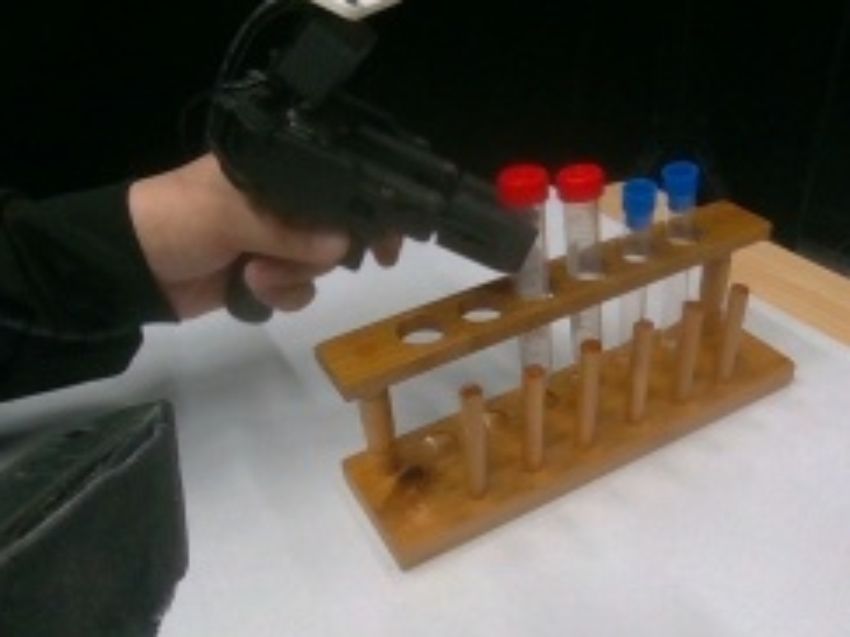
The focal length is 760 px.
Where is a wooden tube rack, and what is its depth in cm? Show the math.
Position in the image: (648, 390)
Edges: (344, 463), (743, 309)
Size in the image = √((743 - 344)² + (463 - 309)²) = 428 px
Physical size ≈ 21.0 cm
Distance from the camera = focal length × physical size / size in the image = 760 × 21.0 / 428 = 37.3 cm
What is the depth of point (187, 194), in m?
0.322
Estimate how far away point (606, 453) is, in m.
0.366
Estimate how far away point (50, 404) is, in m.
0.447
